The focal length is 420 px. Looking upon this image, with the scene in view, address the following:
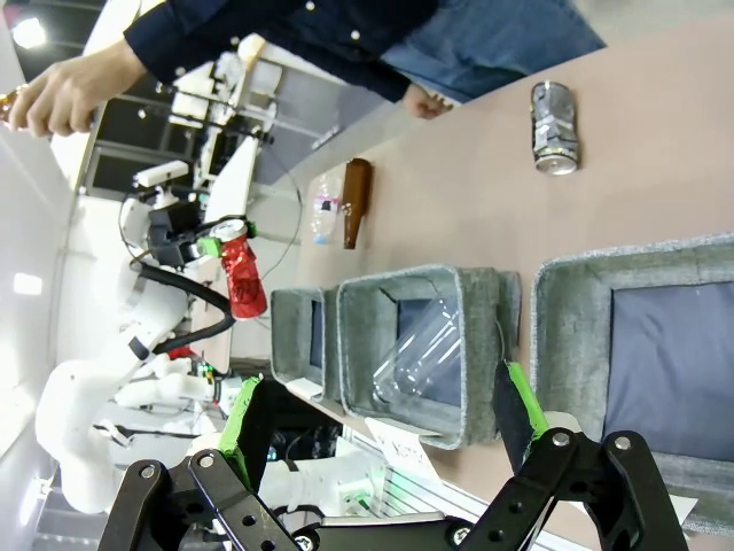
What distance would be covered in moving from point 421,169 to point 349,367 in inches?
13.73

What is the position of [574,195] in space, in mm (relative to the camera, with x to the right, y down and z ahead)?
(231, -99, 401)

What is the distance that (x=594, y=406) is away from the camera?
0.335 m

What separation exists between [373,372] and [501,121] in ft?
1.393

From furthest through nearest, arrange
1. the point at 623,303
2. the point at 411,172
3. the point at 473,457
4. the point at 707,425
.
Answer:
the point at 411,172, the point at 473,457, the point at 623,303, the point at 707,425

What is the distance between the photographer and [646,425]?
281 millimetres

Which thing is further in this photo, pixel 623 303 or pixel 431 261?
pixel 431 261

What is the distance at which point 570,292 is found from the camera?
341 millimetres

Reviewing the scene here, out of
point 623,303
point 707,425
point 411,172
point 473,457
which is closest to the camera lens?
point 707,425

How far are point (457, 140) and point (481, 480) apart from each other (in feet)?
1.583

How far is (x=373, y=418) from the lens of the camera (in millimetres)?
565

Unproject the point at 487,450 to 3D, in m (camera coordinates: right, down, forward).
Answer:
(0.154, 0.193, 0.457)

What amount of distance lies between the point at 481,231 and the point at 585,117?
0.678ft

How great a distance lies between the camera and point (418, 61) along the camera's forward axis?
0.612 meters

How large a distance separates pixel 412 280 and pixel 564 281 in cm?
24.5

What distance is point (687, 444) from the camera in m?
0.239

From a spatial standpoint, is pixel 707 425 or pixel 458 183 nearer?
pixel 707 425

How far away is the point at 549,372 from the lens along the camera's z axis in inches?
13.52

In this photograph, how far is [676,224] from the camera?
28.6cm

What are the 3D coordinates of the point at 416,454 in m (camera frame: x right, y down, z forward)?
(0.072, 0.207, 0.491)

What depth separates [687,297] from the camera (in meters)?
0.265

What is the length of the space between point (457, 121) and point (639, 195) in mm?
354
